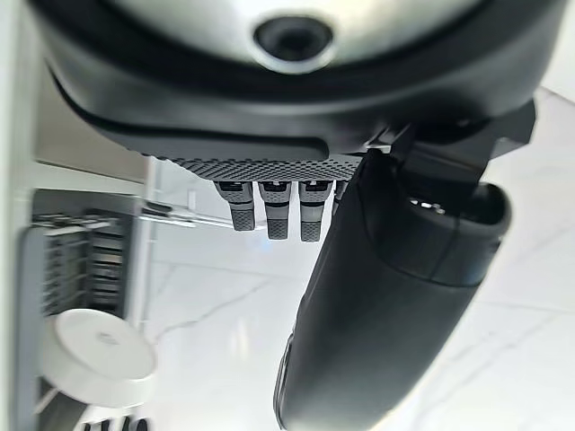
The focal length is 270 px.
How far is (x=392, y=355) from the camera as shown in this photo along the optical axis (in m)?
0.072

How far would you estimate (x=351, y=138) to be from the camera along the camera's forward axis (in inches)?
2.52

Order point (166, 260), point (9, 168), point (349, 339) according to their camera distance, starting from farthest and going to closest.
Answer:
point (166, 260), point (9, 168), point (349, 339)

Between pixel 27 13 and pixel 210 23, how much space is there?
25.1 centimetres

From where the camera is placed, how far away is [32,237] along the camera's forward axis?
0.219 m

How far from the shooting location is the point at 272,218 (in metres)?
0.172

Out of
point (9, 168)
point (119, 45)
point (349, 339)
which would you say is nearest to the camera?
point (119, 45)

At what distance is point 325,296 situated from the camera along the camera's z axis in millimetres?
75

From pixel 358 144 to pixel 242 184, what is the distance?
0.238 feet

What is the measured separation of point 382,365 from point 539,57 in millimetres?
76

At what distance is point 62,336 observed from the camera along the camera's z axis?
1.054 ft

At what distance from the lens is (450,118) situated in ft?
0.186

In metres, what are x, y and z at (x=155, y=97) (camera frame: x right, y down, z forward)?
(-0.029, -0.026, 0.054)

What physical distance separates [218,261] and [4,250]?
517mm

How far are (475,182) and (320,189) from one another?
8.5 cm

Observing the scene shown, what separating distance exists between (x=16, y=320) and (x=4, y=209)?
9.4 centimetres

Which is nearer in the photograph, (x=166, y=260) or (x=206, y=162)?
(x=206, y=162)

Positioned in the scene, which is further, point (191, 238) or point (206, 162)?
point (191, 238)

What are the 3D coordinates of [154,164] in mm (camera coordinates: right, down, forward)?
(-304, -128, 568)

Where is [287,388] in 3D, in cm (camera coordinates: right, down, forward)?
(-0.5, 5.3, 8.9)

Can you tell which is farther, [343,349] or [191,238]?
[191,238]

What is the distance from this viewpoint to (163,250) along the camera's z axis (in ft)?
2.186

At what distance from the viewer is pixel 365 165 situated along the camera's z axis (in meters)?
0.064
